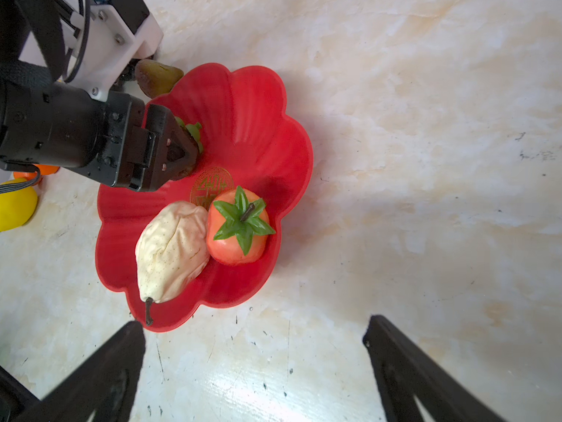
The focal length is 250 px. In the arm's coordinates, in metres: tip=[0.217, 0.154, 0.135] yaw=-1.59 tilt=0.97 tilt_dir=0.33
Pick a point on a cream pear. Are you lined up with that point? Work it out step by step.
Cream pear: at (171, 250)
Where the gripper would land if lowered straight down: (327, 324)
Error right in the picture ≈ -0.109 m
Error up in the picture ≈ 0.051 m
Picture right, in the arm's axes = (cos(yaw), sin(yaw)) = (cos(-1.59), sin(-1.59)) = (-0.019, -1.000)
Picture up, in the arm's axes = (-sin(yaw), cos(yaw)) = (1.000, -0.019)
Move = error right * picture right + error up * picture up = -0.109 * (-0.019, -1.000) + 0.051 * (1.000, -0.019) = (0.053, 0.108) m
New position = tip + move = (0.217, 0.154) + (0.053, 0.108) = (0.270, 0.262) m
Length of the move = sqrt(0.053^2 + 0.108^2) = 0.120 m
Lined up (within 0.02 m)? 0.120 >= 0.02, so no
